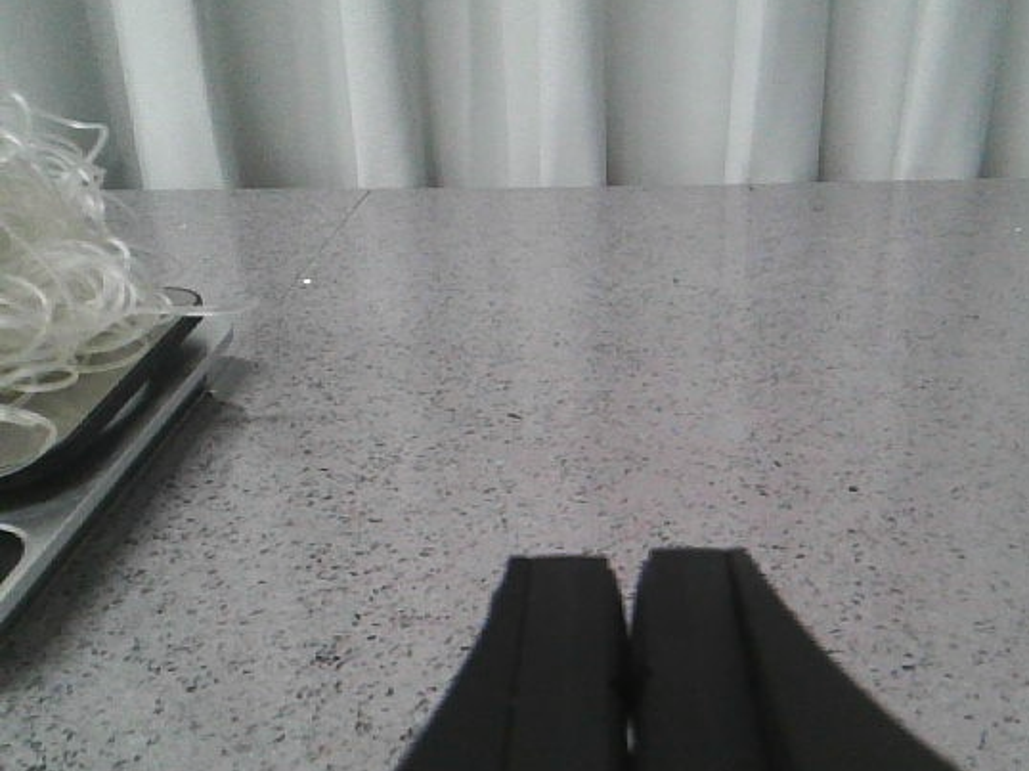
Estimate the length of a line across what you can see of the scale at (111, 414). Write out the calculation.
Physical size: about 3.3 cm
Edges: (38, 408), (123, 479)
Size in the image = sqrt((123 - 38)^2 + (479 - 408)^2) = 111 px
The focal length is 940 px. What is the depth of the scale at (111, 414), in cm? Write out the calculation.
Depth = focal length * physical size / size in the image = 940 * 3.3 / 111 = 27.9 cm
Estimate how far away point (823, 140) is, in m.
0.717
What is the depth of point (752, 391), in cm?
37.9
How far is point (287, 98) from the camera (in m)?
0.690
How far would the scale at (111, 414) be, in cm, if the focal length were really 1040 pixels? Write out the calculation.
Depth = focal length * physical size / size in the image = 1040 * 3.3 / 111 = 30.9 cm
